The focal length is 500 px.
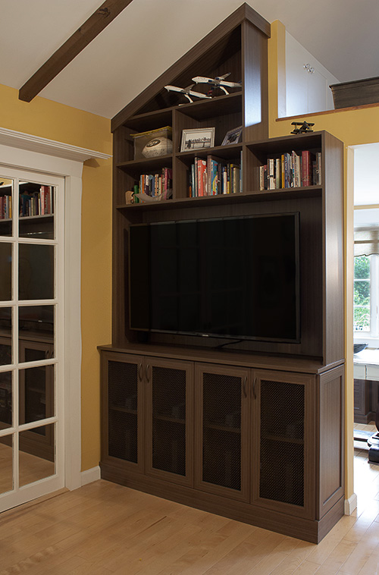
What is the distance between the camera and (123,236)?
3.76m

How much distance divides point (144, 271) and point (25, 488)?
1606mm

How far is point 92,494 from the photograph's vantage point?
332 centimetres

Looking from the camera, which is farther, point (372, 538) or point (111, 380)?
point (111, 380)

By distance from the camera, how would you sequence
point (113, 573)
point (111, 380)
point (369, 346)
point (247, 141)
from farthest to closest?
1. point (369, 346)
2. point (111, 380)
3. point (247, 141)
4. point (113, 573)

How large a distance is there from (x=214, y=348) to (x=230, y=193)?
1036 mm

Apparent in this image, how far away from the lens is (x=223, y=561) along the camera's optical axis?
2.52 m

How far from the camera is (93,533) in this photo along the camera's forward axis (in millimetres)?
2797

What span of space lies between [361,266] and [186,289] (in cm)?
337

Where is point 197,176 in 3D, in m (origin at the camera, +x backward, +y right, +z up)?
(-3.27, 0.05, 0.72)

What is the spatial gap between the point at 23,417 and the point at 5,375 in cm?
30

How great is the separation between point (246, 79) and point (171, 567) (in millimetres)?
2708

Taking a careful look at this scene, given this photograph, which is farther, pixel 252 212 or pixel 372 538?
pixel 252 212

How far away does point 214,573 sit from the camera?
2412 millimetres

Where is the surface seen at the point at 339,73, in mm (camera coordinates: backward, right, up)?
(-4160, 1237, 1763)

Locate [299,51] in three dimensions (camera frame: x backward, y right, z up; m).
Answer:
(-3.48, 0.76, 1.63)

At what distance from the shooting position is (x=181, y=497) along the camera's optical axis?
3.17m

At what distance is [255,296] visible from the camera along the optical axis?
307 centimetres

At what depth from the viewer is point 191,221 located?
3.34 m

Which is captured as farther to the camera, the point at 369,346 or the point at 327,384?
the point at 369,346

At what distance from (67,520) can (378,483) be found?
2093mm

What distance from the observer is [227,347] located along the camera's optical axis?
339cm

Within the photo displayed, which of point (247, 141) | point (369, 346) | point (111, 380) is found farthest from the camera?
point (369, 346)
